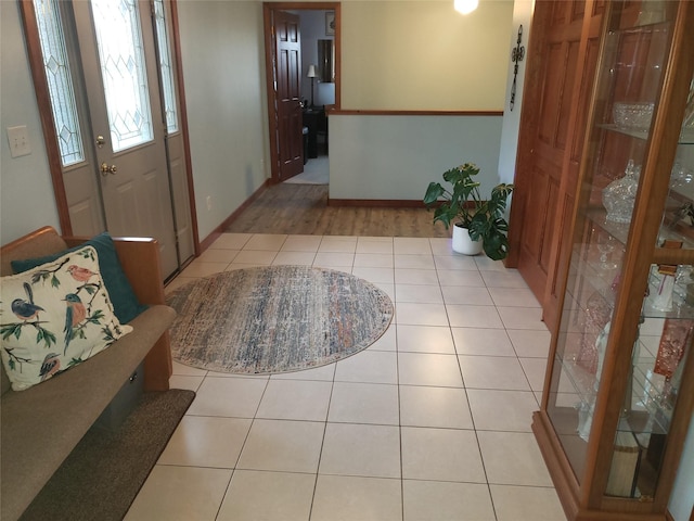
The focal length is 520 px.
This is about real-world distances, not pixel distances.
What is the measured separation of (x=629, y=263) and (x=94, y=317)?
1.76 m

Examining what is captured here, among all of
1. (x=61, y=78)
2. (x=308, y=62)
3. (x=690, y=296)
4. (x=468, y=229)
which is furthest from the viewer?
(x=308, y=62)

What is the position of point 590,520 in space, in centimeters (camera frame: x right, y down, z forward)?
(78, 83, 166)

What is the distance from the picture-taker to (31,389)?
5.50 ft

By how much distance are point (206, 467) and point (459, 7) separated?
202 inches

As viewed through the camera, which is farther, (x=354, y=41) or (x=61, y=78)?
(x=354, y=41)

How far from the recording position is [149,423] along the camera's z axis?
2.15 meters

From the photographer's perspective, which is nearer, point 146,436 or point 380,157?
point 146,436

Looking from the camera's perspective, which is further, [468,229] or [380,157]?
[380,157]

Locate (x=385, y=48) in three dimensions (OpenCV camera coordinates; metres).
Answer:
(0.45, -2.50, 6.11)

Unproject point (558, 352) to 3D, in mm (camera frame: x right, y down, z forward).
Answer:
(804, 347, 1969)

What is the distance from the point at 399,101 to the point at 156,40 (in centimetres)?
355

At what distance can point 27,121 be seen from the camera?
2.12 meters

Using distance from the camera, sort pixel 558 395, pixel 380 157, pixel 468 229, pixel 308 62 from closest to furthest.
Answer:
pixel 558 395 → pixel 468 229 → pixel 380 157 → pixel 308 62

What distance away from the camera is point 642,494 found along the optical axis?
1663 mm

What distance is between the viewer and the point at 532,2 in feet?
11.0

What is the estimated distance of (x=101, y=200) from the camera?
274 cm

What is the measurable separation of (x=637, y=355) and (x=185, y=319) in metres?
2.38

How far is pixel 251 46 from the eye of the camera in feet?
18.3

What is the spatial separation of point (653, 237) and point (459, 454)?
110 cm

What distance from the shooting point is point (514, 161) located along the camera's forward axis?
374cm

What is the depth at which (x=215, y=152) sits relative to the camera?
4.54m

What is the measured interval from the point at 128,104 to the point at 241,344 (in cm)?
156
